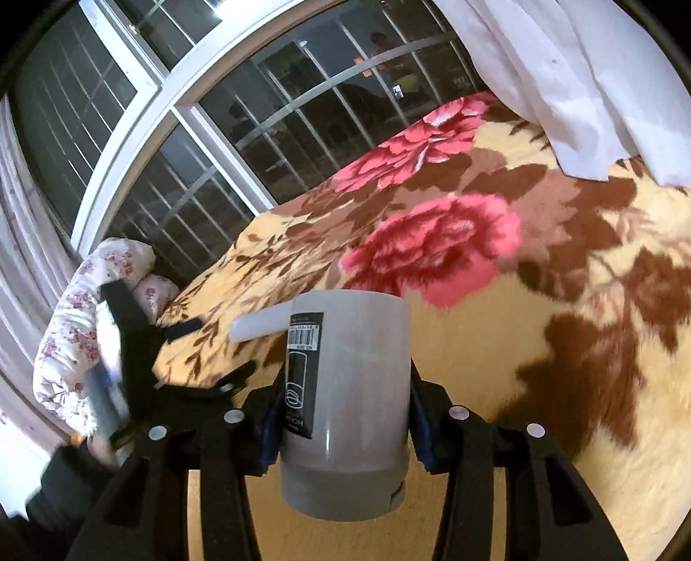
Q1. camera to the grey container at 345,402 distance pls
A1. ~6.9 centimeters

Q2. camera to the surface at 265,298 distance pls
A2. ~37.1 centimeters

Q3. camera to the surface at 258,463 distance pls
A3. ~5.9 centimeters

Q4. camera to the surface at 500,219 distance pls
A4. ~22.8 centimeters

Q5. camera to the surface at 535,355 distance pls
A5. ~12.1 centimeters

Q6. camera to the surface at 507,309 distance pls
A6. ~16.7 centimeters

